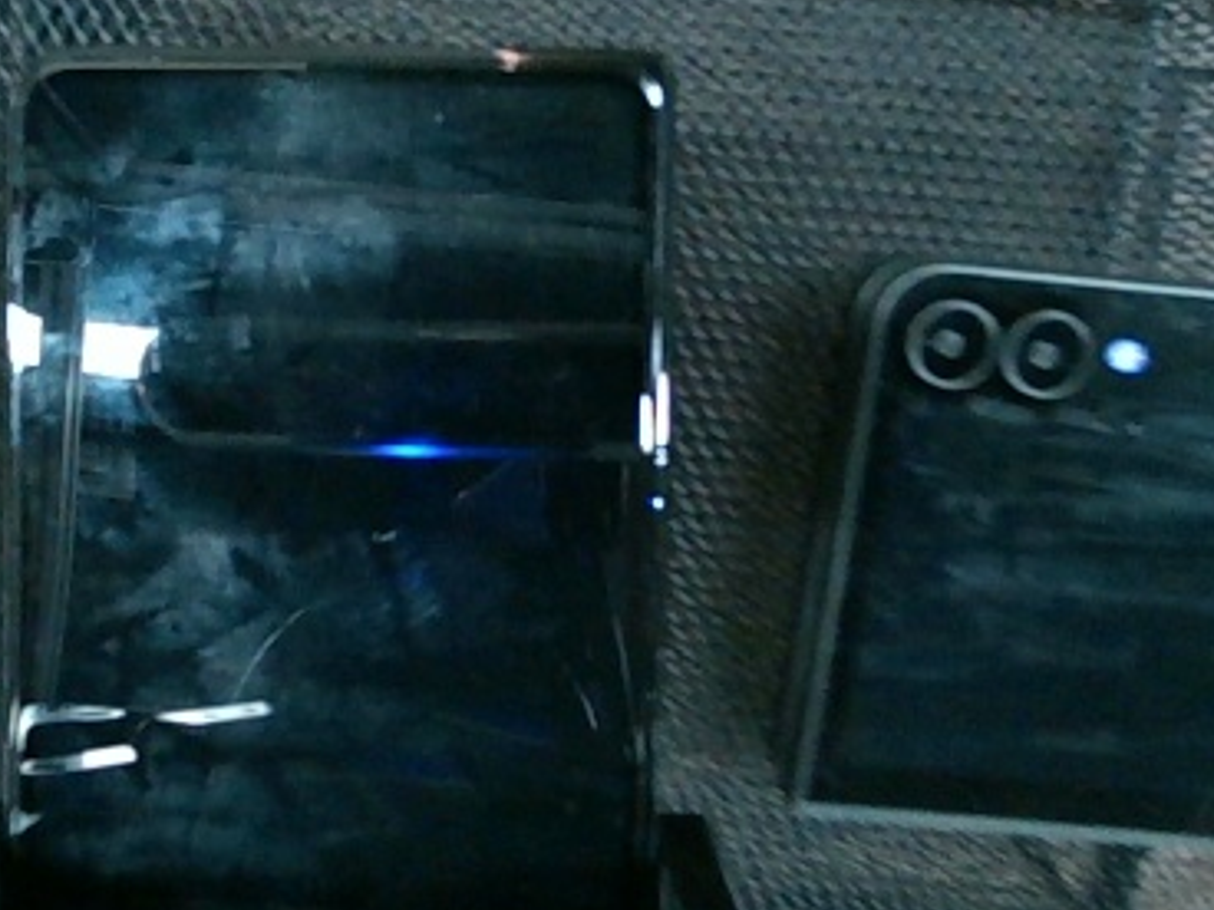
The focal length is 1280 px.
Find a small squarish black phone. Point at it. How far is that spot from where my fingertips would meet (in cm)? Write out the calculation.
Where the fingertips would meet: pixel (346, 861), depth ~ 16.4 cm
Small squarish black phone: pixel (1077, 542), depth ~ 17.6 cm
Forward = object depth - fingertip depth = 17.6 - 16.4 = 1.2 cm
Right of the fingertips ~ 10.1 cm
Down from the fingertips ~ -4.0 cm
Distance = sqrt(forward**2 + right**2 + down**2) = sqrt(1.2**2 + 10.1**2 + (-4.0)**2) = 10.9 cm
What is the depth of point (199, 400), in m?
0.143
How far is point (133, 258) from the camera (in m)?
0.142
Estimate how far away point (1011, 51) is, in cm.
28.6
